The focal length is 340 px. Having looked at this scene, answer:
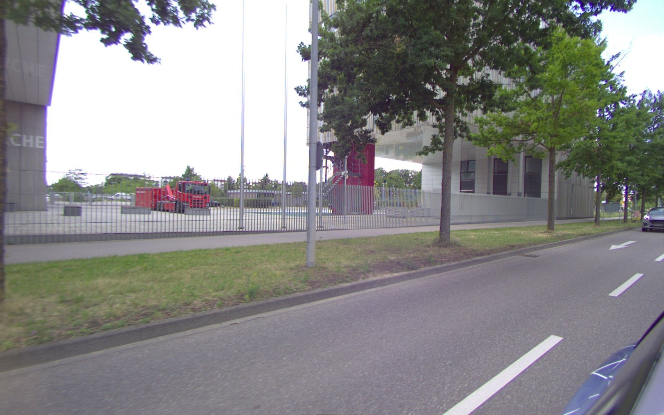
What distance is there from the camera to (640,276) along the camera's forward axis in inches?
290

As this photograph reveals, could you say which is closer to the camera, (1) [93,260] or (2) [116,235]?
(1) [93,260]

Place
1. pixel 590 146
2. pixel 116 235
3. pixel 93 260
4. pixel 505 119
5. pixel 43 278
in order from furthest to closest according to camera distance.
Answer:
pixel 590 146 → pixel 505 119 → pixel 116 235 → pixel 93 260 → pixel 43 278

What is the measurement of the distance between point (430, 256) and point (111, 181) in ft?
31.7

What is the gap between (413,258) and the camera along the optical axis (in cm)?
851

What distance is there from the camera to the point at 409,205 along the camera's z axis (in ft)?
67.2

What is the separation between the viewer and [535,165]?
49.0 m

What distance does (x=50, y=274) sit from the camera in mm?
6264

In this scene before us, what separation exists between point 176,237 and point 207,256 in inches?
167

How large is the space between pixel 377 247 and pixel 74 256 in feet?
25.9

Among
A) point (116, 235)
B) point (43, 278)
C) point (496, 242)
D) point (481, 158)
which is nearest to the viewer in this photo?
point (43, 278)

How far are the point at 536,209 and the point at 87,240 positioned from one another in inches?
1434

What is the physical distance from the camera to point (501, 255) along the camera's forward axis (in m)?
9.81

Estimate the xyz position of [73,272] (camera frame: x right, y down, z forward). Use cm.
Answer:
(-487, 127, 658)

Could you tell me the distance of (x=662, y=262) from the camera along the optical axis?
30.1ft

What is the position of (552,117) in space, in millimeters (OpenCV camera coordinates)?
(9907, -3642, 15131)

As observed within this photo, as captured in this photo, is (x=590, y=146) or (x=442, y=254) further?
(x=590, y=146)

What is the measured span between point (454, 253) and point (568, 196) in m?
39.5

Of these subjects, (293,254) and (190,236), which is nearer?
(293,254)

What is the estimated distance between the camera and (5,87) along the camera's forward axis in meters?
4.11

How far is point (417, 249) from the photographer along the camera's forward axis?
10.0 metres

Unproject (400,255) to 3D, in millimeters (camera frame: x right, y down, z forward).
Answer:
(1908, 1315, 9002)

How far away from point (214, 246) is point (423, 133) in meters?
23.4
